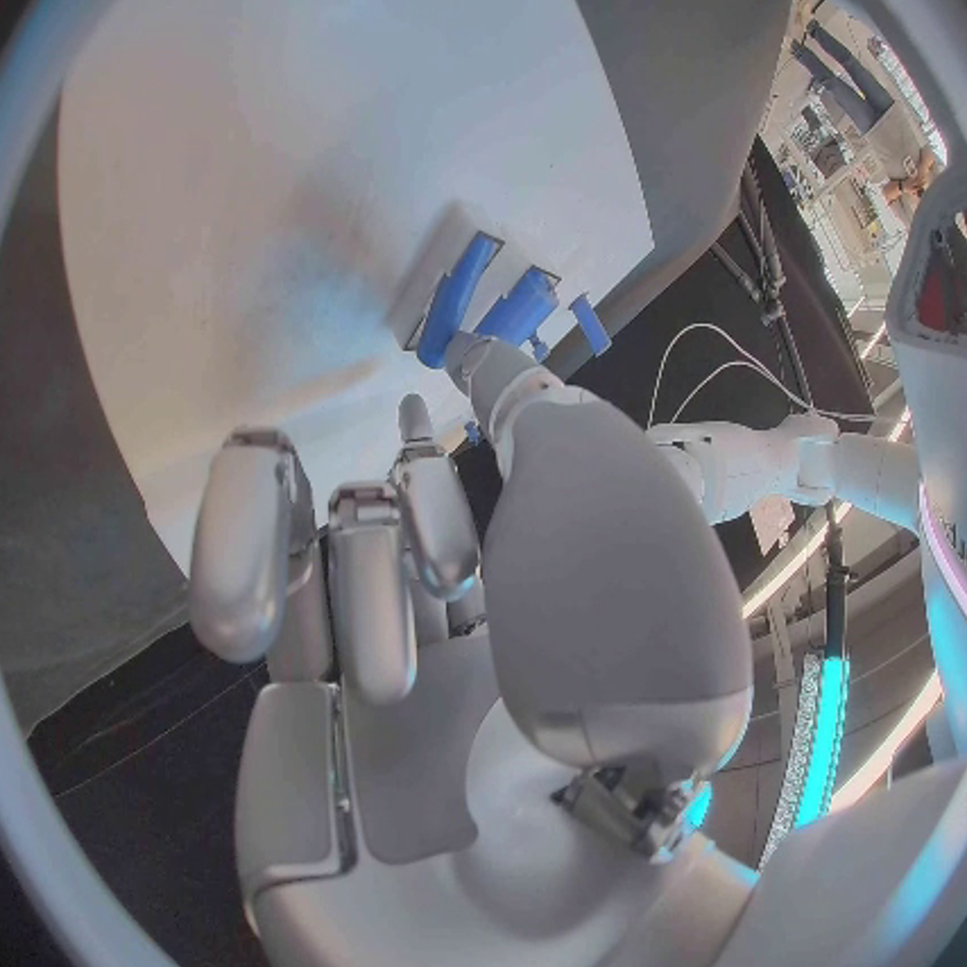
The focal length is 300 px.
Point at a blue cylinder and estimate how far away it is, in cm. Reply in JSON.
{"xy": [454, 302], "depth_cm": 10.9}
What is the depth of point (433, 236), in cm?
10.0
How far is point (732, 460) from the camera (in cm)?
31.4
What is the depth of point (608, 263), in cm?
22.5
